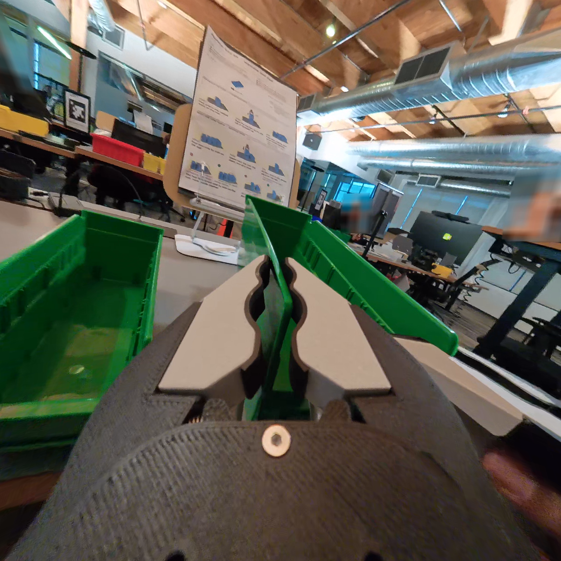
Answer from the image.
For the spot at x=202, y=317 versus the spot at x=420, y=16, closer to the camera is the spot at x=202, y=317.
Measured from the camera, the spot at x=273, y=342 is 0.12 meters away.
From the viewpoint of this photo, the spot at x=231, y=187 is 0.58 meters away.
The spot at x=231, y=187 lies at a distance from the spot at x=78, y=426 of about 0.53 meters.
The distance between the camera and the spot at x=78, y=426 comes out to 0.15 meters.
